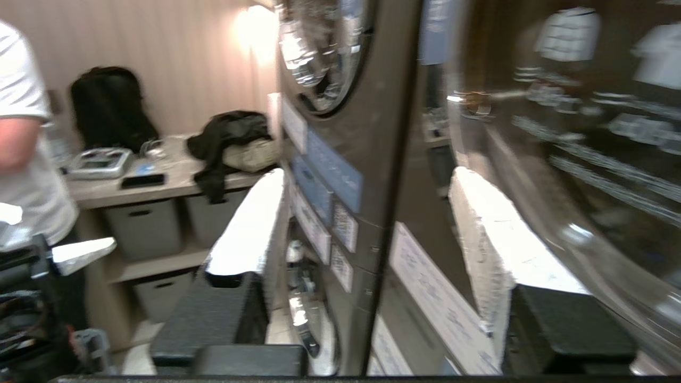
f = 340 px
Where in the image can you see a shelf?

(160, 186)

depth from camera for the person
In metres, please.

0.85 m

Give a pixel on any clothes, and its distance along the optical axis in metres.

(228, 140), 1.30 m

